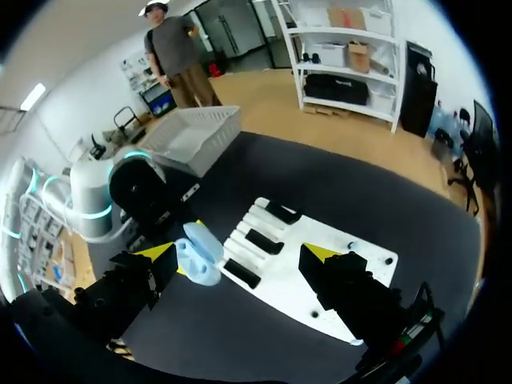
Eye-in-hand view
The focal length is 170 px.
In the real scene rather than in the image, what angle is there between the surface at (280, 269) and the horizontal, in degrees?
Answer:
0°
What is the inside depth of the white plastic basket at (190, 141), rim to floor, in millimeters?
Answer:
74 mm
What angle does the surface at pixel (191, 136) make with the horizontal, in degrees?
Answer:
2°
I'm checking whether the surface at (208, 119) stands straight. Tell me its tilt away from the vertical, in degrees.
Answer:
15°
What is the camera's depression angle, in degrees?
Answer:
53°
